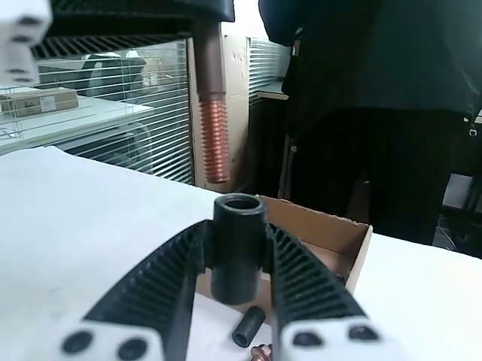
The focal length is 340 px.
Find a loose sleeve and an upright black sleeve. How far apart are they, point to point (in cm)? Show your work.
Loose sleeve: pixel (248, 327), depth ≈ 30.0 cm
Upright black sleeve: pixel (239, 259), depth ≈ 13.0 cm
Gap in the image plane ≈ 10.0 cm
Depth gap = 30.0 - 13.0 = 17.0 cm
Total distance = √(gap in the image plane² + depth gap²) = √(10.0² + 17.0²) = 19.7 cm
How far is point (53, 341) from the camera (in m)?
0.072
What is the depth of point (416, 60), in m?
0.683
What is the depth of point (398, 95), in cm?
71.3
